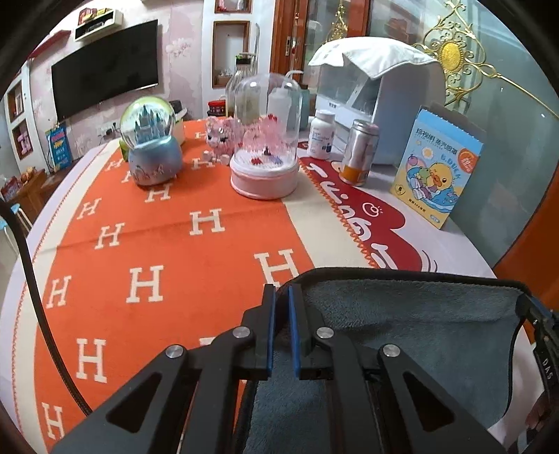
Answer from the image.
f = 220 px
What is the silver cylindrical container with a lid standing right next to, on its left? It is standing next to a small white bottle.
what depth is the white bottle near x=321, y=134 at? Depth: 0.390 m.
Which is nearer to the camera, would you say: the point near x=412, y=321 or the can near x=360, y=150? Looks like the point near x=412, y=321.
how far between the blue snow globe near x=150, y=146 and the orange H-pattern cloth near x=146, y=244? Close to 0.165 m.
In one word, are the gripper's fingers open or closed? Closed
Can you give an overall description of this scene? A table covered with a bright patterned cloth holds several containers, a cartoon-decorated box and a holder full of forks along its far side. A dark gray bag with black trim sits in front, close to the dark gripper fingers. Behind the table are a wall-mounted TV, a wooden door frame and an ornate gold decoration.
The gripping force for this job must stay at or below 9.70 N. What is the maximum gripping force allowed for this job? 9.70 N
